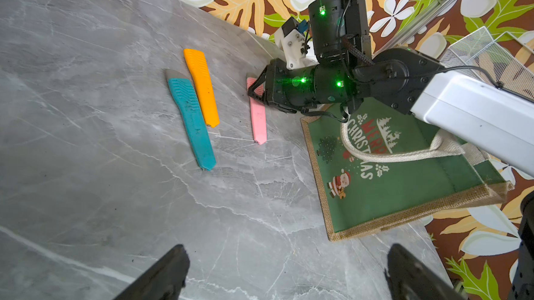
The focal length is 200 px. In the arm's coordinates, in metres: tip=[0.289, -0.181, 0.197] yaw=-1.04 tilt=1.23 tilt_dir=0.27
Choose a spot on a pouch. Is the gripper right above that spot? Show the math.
Pouch: pixel (390, 182)
Going straight down, the gripper lands at: (181, 289)
Error right in the image ~ 0.227 m
Error up in the image ~ 0.129 m
Image right, in the arm's axes = (cos(yaw), sin(yaw)) = (cos(-1.04), sin(-1.04)) = (0.506, -0.862)
Image up, in the arm's axes = (-sin(yaw), cos(yaw)) = (0.862, 0.506)
Move = error right * image right + error up * image up = 0.227 * (0.506, -0.862) + 0.129 * (0.862, 0.506) = (0.226, -0.130) m
Goal = tip + move = (0.289, -0.181) + (0.226, -0.130) = (0.515, -0.311) m
Length of the move = sqrt(0.226**2 + (-0.130)**2) = 0.261 m
Lined up (within 0.02 m)? 0.261 >= 0.02, so no
